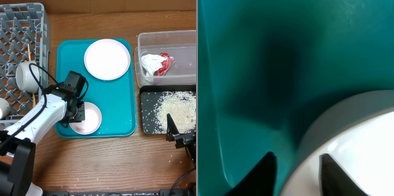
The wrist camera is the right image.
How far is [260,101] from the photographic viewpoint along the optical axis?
10.9 cm

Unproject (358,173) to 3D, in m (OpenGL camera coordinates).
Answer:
(0.040, -0.049, -0.113)

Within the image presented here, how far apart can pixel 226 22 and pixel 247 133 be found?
0.220 ft

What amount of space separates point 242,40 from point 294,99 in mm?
44

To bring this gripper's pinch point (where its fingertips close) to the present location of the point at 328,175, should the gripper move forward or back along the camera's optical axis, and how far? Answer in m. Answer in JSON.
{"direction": "back", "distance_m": 0.023}

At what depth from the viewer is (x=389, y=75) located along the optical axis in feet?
0.331

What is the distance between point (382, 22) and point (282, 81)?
0.205 feet

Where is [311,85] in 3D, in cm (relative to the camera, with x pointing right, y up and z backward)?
(0.9, 0.7, -10.4)

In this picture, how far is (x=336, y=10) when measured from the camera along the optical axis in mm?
90

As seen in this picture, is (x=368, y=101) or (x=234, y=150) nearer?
(x=368, y=101)

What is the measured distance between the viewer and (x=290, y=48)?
3.85 inches

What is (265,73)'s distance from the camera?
0.337 ft

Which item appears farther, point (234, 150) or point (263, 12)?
point (234, 150)

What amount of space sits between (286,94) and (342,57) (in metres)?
0.038

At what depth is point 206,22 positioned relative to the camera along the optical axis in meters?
0.094

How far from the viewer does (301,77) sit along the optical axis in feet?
0.337

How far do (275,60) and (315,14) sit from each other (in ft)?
0.106

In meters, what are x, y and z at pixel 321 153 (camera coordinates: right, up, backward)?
(0.016, -0.035, -0.109)

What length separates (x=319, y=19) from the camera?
9.2 centimetres

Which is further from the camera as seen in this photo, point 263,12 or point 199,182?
point 199,182

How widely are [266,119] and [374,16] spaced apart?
3.32 inches

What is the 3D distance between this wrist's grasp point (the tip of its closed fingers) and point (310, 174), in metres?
0.021

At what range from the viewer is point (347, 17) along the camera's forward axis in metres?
0.091

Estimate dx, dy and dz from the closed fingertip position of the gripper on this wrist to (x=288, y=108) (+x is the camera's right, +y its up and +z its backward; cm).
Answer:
(-0.5, 2.8, -1.4)

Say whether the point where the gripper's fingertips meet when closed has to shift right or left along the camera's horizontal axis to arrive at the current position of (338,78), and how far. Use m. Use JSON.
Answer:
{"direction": "right", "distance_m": 0.024}
